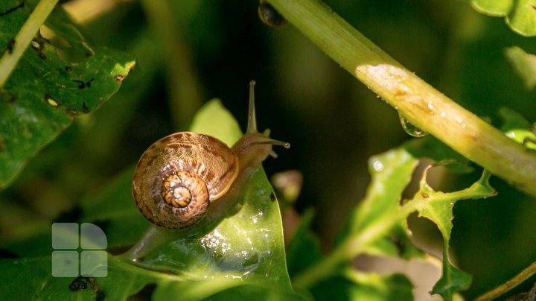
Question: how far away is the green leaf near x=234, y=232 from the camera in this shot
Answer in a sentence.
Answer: That's 16.5 centimeters.

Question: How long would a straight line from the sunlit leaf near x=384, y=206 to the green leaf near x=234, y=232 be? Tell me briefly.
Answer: 3.6 centimeters

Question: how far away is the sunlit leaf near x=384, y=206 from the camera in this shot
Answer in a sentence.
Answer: That's 18.5 centimeters.

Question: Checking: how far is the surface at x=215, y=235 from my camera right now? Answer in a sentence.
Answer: I'd estimate 16.6 centimeters.

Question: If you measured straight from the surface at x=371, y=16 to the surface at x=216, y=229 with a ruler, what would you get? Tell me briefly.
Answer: 7.6 centimeters

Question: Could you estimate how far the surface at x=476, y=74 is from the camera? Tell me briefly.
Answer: Maybe 18.9 centimeters.

